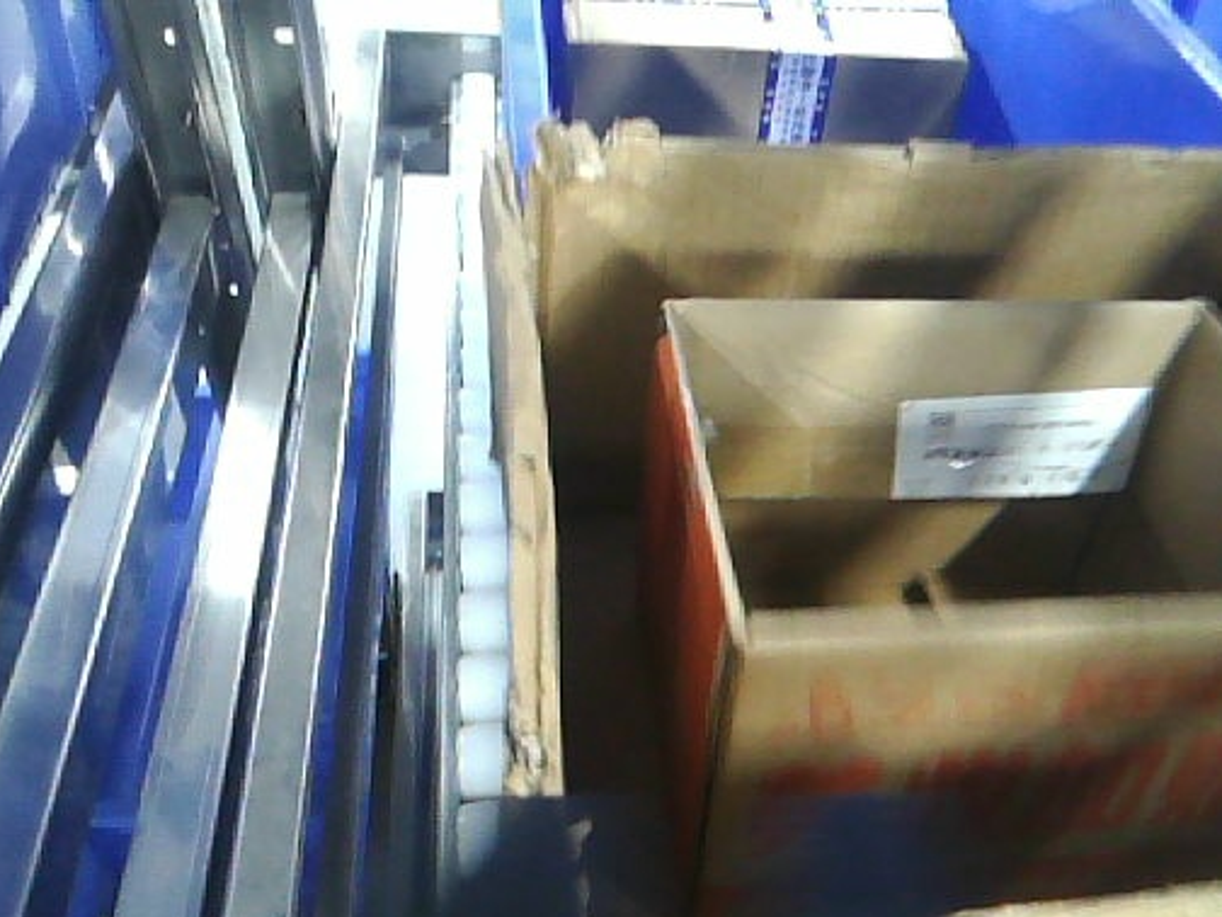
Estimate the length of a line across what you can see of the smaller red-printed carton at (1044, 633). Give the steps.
Real size ≈ 17.3 cm
Endpoints: (999, 305), (1077, 865)
Size in pixels = √((1077 − 999)² + (865 − 305)²) = 565 px
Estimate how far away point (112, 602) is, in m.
0.494
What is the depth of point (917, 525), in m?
0.432
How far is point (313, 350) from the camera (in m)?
0.625
